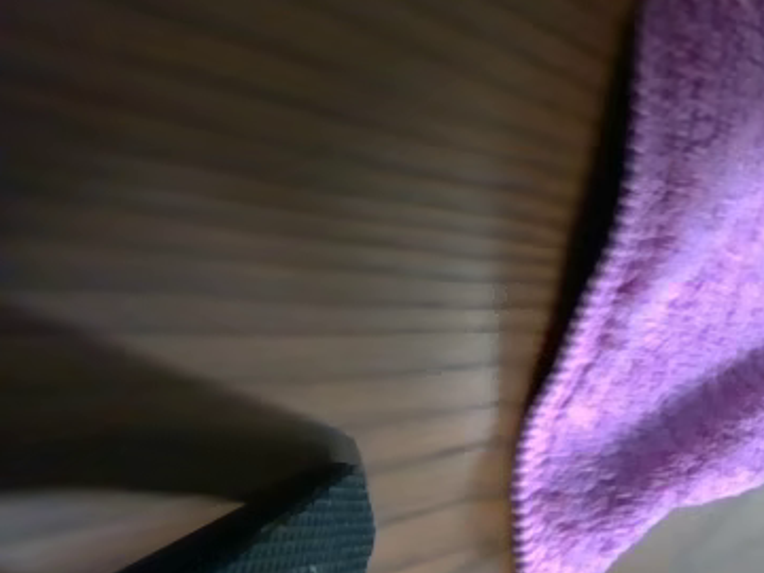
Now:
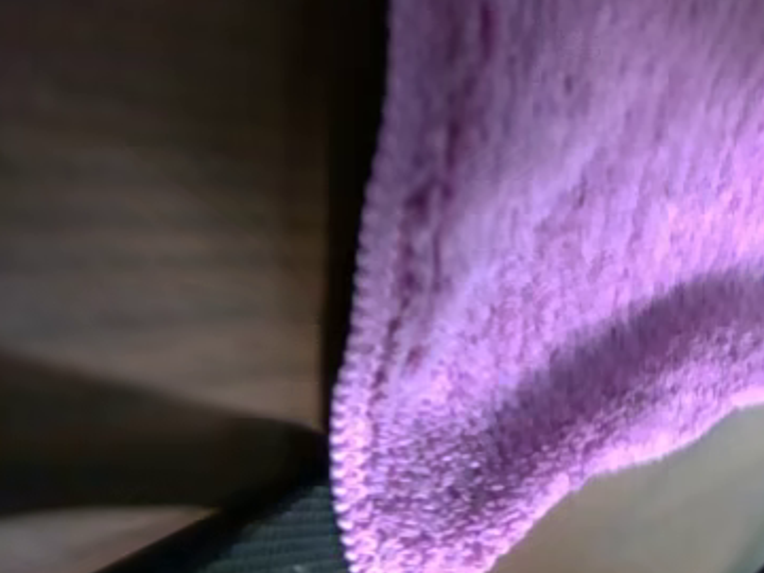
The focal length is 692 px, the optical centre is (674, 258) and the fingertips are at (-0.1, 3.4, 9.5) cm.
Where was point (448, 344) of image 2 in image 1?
[604, 387]
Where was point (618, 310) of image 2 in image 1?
[711, 369]
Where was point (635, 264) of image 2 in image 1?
[729, 333]
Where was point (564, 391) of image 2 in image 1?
[670, 430]
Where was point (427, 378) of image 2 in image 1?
[585, 410]
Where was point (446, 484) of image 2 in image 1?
[588, 488]
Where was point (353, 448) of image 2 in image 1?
[536, 452]
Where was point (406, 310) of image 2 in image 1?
[598, 359]
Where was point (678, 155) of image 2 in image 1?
out of view
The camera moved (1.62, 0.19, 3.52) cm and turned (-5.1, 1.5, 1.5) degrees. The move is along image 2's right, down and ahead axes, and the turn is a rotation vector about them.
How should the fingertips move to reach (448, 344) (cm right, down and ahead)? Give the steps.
Match in image 1: (604, 387)
Lens distortion: small
Corrected for the turn = (604, 387) rotated by (5.1, -1.5, -1.5) degrees = (589, 326)
Parallax in x = 589 − 448 = 141 px
Pixels from centre = 589 − 674 = -85 px
Depth = (focal length × move right − pixels from centre × move ahead) / parallax = (692 × 1.62 − (-85) × 3.52) / 141 = (1121.04 − (-299.2)) / 141 = 1420.24 / 141 = 10.1 cm
Right of the camera = (x − centre x) × depth / focal length = (448 − 674) × 10.1 / 692 = -3.3 cm
Down from the camera = (y − centre y) × depth / focal length = (344 − 258) × 10.1 / 692 = 1.3 cm
From the fingertips = (right, down, depth) − fingertips = (-3.3, 1.3, 10.1) − (-0.1, 3.4, 9.5) = (-3.2, -2.1, 0.6) cm
Is that point where the fingertips would close? maybe
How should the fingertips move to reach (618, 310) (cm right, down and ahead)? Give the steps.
Match in image 1: (711, 369)
Lens distortion: small
Corrected for the turn = (711, 369) rotated by (5.1, -1.5, -1.5) degrees = (695, 306)
Parallax in x = 695 − 618 = 77 px
Pixels from centre = 695 − 674 = 21 px
Depth = (focal length × move right − pixels from centre × move ahead) / parallax = (692 × 1.62 − 21 × 3.52) / 77 = (1121.04 − 73.92) / 77 = 1047.12 / 77 = 13.6 cm
Right of the camera = (x − centre x) × depth / focal length = (618 − 674) × 13.6 / 692 = -1.1 cm
Down from the camera = (y − centre y) × depth / focal length = (310 − 258) × 13.6 / 692 = 1.0 cm
From the fingertips = (right, down, depth) − fingertips = (-1.1, 1.0, 13.6) − (-0.1, 3.4, 9.5) = (-1.0, -2.4, 4.1) cm
Is that point where the fingertips would close? no
